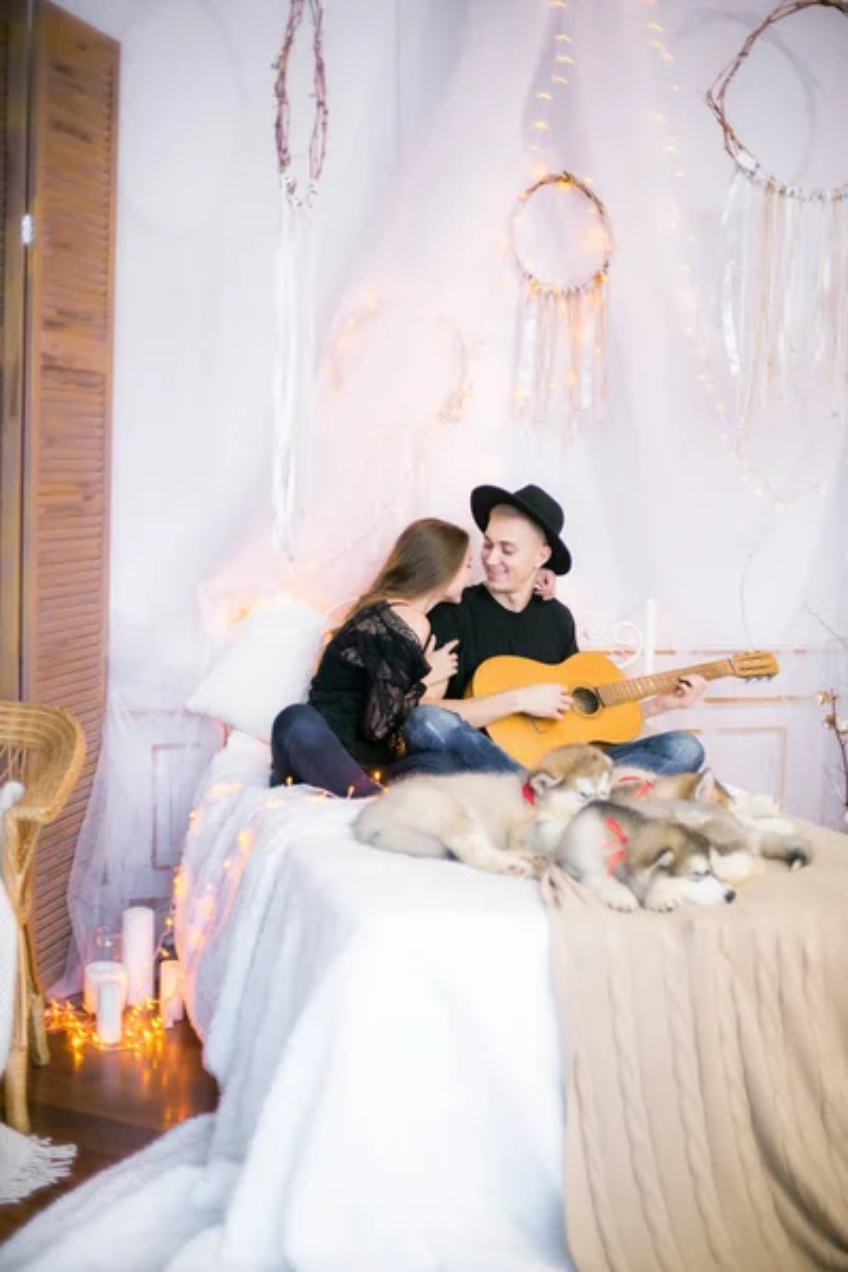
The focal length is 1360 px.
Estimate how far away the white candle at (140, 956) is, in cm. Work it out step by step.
Endpoints: (137, 905), (137, 1006)
True size ≈ 24.9 cm
Size in the image = 1006 - 905 = 101 px
Depth = focal length * true size / size in the image = 1360 * 24.9 / 101 = 335.3 cm
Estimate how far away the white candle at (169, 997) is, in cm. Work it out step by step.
Endpoints: (167, 958), (172, 1027)
True size ≈ 16.9 cm
Size in the image = sqrt((172 - 167)^2 + (1027 - 958)^2) = 69 px
Depth = focal length * true size / size in the image = 1360 * 16.9 / 69 = 333.1 cm
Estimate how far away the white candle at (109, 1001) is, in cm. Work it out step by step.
Endpoints: (113, 965), (108, 1047)
True size ≈ 18.8 cm
Size in the image = sqrt((113 - 108)^2 + (1047 - 965)^2) = 82 px
Depth = focal length * true size / size in the image = 1360 * 18.8 / 82 = 311.8 cm
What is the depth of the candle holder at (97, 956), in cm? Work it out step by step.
Endpoints: (98, 926), (93, 1014)
True size ≈ 22.1 cm
Size in the image = sqrt((98 - 93)^2 + (1014 - 926)^2) = 88 px
Depth = focal length * true size / size in the image = 1360 * 22.1 / 88 = 341.5 cm
